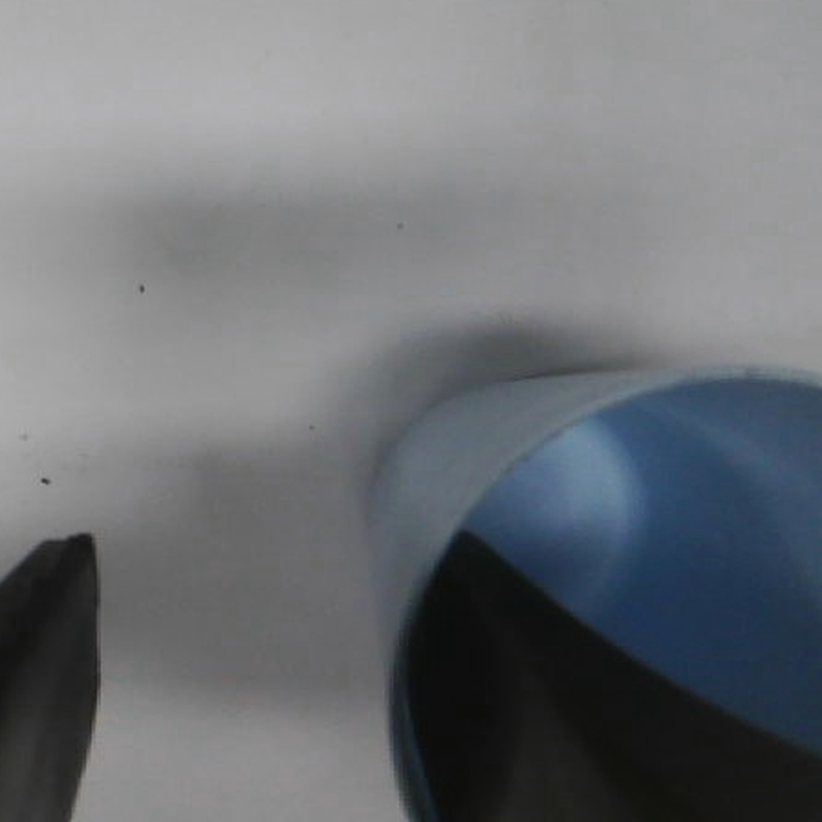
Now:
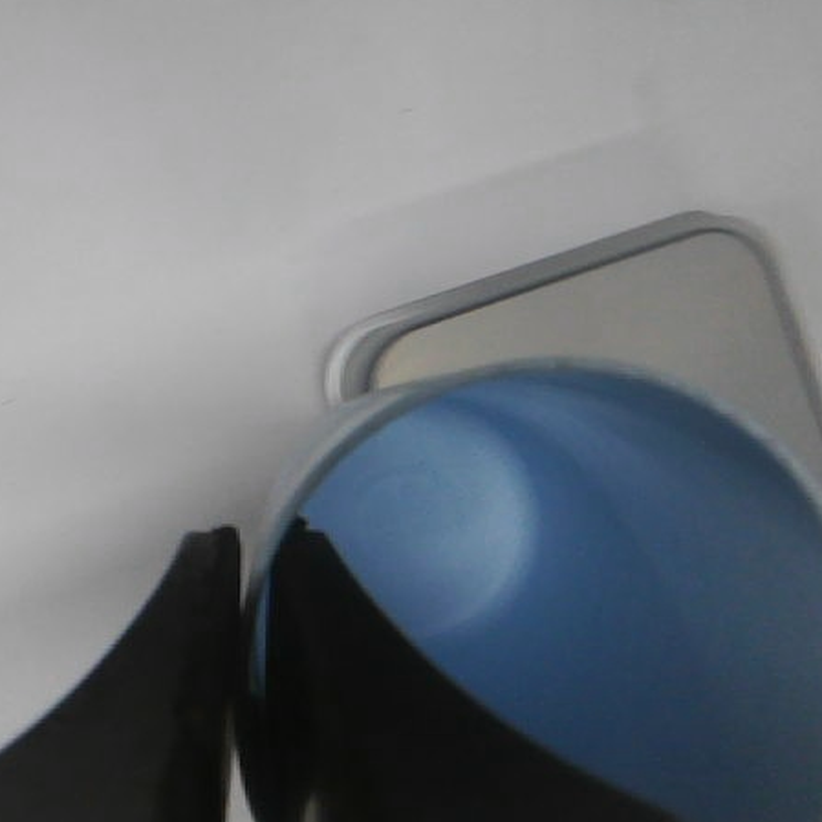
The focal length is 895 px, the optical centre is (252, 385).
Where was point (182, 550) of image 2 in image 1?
on the gripper
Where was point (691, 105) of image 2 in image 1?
out of view
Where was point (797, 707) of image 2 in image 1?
out of view
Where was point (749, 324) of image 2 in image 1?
out of view
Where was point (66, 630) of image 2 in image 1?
[591, 299]
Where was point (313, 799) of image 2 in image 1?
on the gripper
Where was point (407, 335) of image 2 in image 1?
out of view
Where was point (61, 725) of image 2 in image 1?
on the gripper
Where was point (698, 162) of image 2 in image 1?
out of view
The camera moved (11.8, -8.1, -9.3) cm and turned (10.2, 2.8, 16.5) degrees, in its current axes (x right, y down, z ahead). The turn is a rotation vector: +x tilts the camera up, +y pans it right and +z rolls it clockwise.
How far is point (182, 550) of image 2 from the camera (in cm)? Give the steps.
Match in image 1: it moves with the camera, so can't triangulate
Depth: about 11.6 cm
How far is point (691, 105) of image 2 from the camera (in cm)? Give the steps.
Match in image 1: out of view, so can't triangulate
Depth: about 32.1 cm
